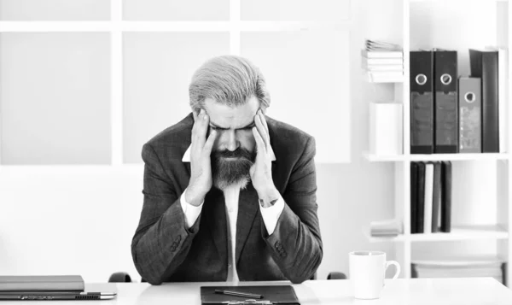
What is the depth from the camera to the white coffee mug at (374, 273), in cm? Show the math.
Edge pixels: (349, 272), (400, 272)
Physical size parallel to the image plane ≈ 13.9 cm
Size in pixels = 400 − 349 = 51 px
Focal length ≈ 820 px
Distance = focal length × physical size ÷ size in pixels = 820 × 13.9 ÷ 51 = 223.5 cm
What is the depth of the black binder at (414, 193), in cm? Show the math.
Edge pixels: (414, 162), (414, 233)
Physical size parallel to the image plane ≈ 36.2 cm
Size in pixels = 233 − 162 = 71 px
Distance = focal length × physical size ÷ size in pixels = 820 × 36.2 ÷ 71 = 418.1 cm
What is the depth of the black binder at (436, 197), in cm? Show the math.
Edge pixels: (438, 162), (435, 232)
Physical size parallel to the image plane ≈ 35.6 cm
Size in pixels = √((438 − 435)² + (232 − 162)²) = 70 px
Distance = focal length × physical size ÷ size in pixels = 820 × 35.6 ÷ 70 = 417.0 cm
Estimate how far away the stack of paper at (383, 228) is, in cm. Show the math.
Edge pixels: (369, 229), (402, 227)
Physical size parallel to the image plane ≈ 16.3 cm
Size in pixels = √((402 − 369)² + (229 − 227)²) = 33 px
Distance = focal length × physical size ÷ size in pixels = 820 × 16.3 ÷ 33 = 405.0 cm
